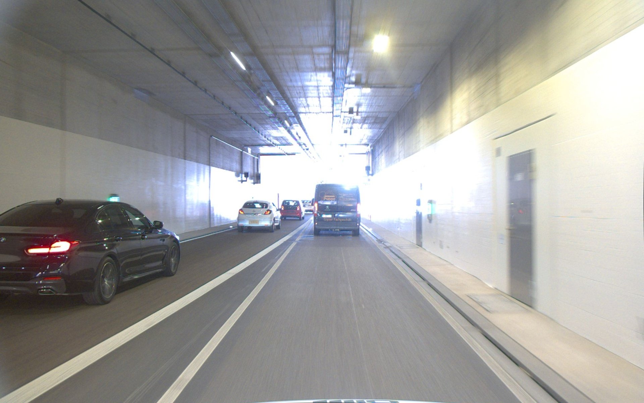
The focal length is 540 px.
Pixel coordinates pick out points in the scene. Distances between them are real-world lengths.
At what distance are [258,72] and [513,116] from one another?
8200mm

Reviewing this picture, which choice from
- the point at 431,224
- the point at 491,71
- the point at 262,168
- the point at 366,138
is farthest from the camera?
the point at 262,168

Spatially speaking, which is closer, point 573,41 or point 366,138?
point 573,41

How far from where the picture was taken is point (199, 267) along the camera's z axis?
493 inches

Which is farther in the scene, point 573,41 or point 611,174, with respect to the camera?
point 573,41

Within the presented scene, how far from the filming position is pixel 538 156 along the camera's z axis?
7685 millimetres

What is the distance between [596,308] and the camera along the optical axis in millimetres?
5980

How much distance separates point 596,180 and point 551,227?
1395mm

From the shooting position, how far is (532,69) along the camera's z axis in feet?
25.7

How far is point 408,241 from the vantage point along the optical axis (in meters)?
19.5

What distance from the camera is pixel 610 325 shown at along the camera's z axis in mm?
5679

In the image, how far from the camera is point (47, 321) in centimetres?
692

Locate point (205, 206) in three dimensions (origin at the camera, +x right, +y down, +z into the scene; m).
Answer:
(-6.00, 0.37, 26.56)

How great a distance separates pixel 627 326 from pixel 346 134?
987 inches

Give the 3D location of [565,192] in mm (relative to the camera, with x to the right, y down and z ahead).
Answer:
(3029, -71, 6879)

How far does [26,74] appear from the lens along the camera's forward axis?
11.9m

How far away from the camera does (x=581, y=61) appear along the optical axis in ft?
20.6

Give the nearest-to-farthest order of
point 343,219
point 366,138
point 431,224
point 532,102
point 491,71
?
point 532,102
point 491,71
point 431,224
point 343,219
point 366,138

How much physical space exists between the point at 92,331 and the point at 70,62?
9.45 meters

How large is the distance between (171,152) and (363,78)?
8895 millimetres

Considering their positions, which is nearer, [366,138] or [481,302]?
[481,302]

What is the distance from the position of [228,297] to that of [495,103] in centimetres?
560

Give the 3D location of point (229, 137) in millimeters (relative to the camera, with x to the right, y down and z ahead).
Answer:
(-5779, -3405, 31931)
